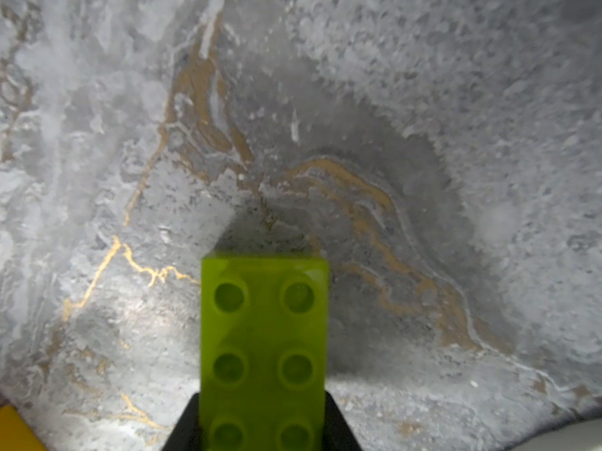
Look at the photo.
Question: Find the real distance, not the image one, between the table at (454, 112) and the spot at pixel (372, 351). (Unit: cm)
Answer: About 7.3 cm

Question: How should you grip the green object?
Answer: Squeeze its flat sides gently.

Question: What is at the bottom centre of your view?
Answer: It's a green toy building brick with studs on top.

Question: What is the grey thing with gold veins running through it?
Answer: It's a marble-patterned surface, like a tabletop.

Question: 5.5 cm — is the spot at pixel (322, 183) closer than that to the camera?
Answer: No

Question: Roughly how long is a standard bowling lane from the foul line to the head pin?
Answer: It's 60 feet, or about 18 metres.

Question: Depth of the table at (454, 112) from the viewer, in cm?
Answer: About 9.1 cm

